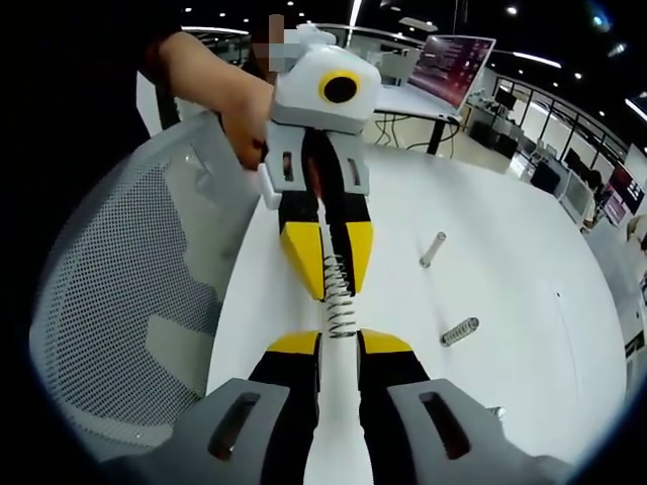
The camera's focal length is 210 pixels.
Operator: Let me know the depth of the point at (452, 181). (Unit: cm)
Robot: 46.4 centimetres
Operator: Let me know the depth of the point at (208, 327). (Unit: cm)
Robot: 21.4 centimetres
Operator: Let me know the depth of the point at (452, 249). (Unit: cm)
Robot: 30.3 centimetres
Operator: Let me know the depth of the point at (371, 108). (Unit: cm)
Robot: 13.8 centimetres
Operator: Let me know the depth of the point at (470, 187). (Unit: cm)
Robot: 46.1 centimetres
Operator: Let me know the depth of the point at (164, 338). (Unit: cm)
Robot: 15.5 centimetres
